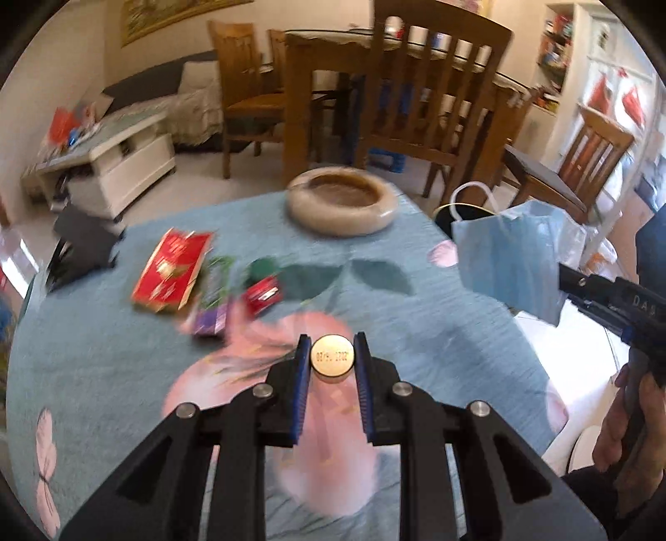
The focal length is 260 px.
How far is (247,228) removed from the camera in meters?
0.288

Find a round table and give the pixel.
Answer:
[104,358]

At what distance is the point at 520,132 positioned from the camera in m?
1.524

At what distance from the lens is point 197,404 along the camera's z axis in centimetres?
15.5

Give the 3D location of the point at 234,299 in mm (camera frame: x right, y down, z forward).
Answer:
(-91, 21, 221)

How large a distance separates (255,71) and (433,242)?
1483 mm

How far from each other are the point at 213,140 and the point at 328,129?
0.979 meters

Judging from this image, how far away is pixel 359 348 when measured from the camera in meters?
0.110

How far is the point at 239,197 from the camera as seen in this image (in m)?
1.163

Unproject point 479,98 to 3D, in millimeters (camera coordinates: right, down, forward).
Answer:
(462, -568, 566)

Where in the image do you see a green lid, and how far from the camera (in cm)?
(263,266), 23.5 cm

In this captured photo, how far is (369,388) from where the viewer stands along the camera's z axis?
3.27 inches

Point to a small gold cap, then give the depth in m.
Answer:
(332,357), 0.110 m

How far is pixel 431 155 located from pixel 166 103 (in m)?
1.879

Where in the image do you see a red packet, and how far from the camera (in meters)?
(171, 271), 0.220 meters

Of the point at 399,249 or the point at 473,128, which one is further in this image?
the point at 473,128

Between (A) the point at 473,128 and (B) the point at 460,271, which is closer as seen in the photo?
(B) the point at 460,271

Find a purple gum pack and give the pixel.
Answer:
[214,302]

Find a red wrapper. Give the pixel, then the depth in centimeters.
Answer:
(262, 294), 20.5 centimeters

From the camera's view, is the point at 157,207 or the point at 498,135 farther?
the point at 157,207

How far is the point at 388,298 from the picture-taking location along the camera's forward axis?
239 mm

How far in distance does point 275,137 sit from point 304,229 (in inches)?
40.49

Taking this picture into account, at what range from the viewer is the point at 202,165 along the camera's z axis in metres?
1.394
